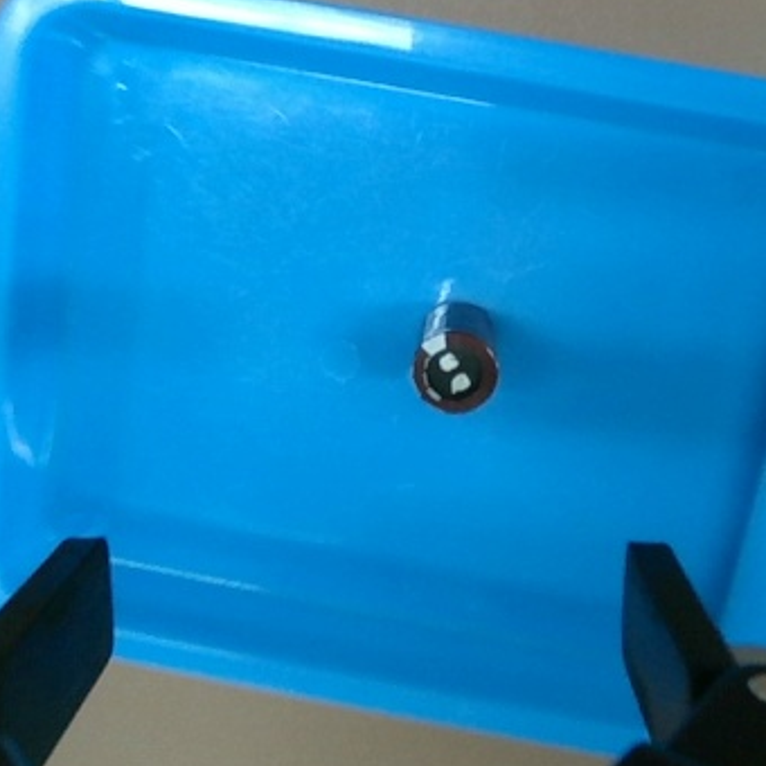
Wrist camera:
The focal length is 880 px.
Estimate the distance from the fingertips to the blue tray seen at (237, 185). (Unit: metres)
Answer: approx. 0.203 m
